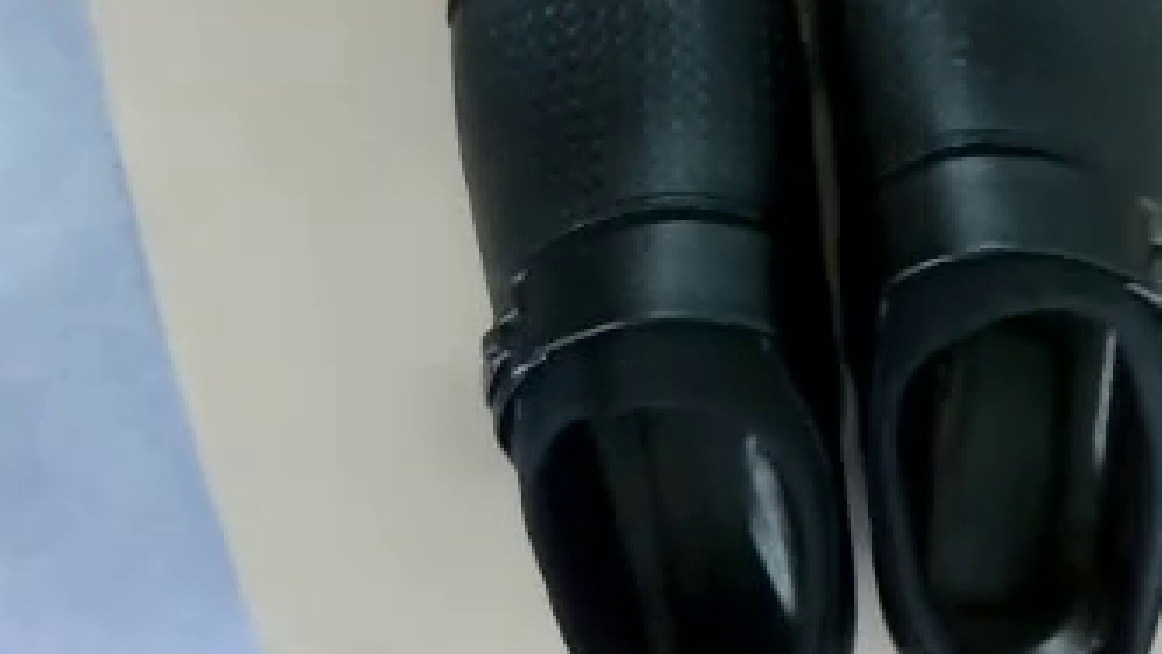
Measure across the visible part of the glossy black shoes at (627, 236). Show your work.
Physical span: about 7.9 cm
Edges: (480, 252), (818, 216)
Span in the image = sqrt((818 - 480)^2 + (252 - 216)^2) = 340 px
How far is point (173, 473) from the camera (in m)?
1.440
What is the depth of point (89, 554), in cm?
150.7
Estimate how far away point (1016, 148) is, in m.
0.247
